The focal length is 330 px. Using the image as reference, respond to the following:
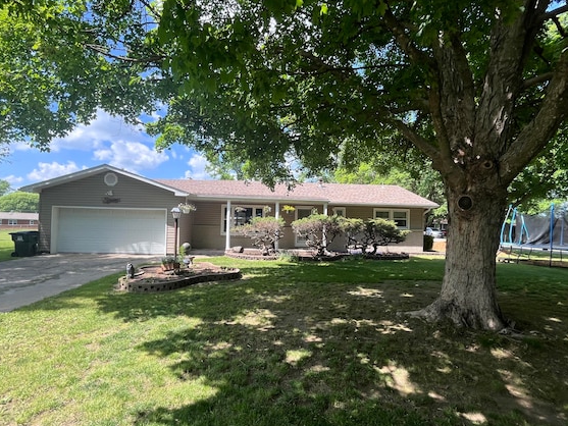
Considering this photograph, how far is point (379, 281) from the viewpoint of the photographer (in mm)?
8474

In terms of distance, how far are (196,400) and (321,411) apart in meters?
1.08

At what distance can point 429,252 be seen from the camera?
18628mm

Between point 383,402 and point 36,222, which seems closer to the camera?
point 383,402

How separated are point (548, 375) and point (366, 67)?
5.07m

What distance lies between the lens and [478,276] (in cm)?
456

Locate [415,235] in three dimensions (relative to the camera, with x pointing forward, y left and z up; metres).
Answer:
(18.71, -7.51, -1.32)

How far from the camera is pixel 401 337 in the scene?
432 centimetres

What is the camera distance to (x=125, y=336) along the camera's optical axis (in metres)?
4.25

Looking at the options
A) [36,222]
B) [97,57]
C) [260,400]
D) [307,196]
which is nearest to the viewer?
[260,400]

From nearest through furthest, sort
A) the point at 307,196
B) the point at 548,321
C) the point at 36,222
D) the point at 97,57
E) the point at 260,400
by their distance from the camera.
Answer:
the point at 260,400 → the point at 548,321 → the point at 97,57 → the point at 307,196 → the point at 36,222

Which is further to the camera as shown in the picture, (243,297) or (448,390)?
(243,297)

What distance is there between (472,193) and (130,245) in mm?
14280

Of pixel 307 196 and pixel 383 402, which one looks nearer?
pixel 383 402

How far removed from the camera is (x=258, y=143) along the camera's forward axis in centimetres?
746

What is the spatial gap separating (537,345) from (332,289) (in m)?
3.85

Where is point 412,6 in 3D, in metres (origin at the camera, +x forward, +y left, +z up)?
(4.15, -1.61, 2.59)

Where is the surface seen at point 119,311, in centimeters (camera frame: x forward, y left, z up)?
(540, 277, -166)

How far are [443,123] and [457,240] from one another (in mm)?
1729

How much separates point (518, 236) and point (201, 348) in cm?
1799

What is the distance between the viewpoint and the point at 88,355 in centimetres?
366

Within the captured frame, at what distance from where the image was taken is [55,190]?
47.0 ft

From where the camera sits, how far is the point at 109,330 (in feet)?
14.7
